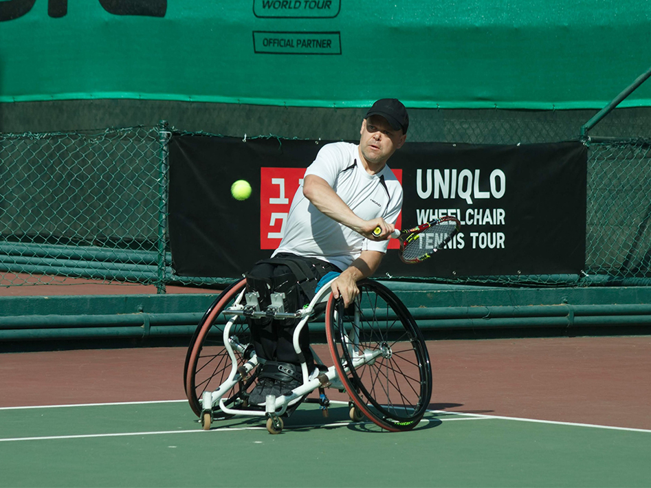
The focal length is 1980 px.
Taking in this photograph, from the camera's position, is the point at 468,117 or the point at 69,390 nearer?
the point at 69,390

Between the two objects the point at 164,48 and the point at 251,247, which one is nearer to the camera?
the point at 251,247

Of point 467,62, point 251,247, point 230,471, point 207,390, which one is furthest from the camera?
point 467,62

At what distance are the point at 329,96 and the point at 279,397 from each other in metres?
10.7

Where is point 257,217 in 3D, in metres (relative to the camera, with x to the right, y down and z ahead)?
(-0.56, -0.22, 16.39)

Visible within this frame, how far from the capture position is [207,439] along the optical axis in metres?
9.38

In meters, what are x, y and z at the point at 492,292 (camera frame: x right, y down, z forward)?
(1.48, 0.43, 17.55)

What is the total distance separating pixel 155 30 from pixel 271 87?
1388mm

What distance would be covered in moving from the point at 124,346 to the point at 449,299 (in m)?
3.14

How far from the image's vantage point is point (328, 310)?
9.42m

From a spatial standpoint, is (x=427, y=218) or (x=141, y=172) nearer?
(x=427, y=218)

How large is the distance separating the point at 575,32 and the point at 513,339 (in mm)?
3654

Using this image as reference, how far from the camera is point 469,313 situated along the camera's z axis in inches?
676

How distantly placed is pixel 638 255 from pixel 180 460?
11120 mm

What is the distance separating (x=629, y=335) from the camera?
714 inches

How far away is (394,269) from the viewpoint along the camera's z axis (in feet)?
56.2

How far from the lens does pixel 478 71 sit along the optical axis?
1982 centimetres

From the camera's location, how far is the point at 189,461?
27.8 ft

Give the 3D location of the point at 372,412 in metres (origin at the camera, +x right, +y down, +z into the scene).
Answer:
(0.23, 0.81, 9.45)

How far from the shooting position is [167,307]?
15.9 m

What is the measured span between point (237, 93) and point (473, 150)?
12.3ft

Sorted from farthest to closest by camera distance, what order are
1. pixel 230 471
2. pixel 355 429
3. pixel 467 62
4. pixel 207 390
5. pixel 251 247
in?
pixel 467 62 → pixel 251 247 → pixel 207 390 → pixel 355 429 → pixel 230 471

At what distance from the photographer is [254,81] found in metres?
20.2
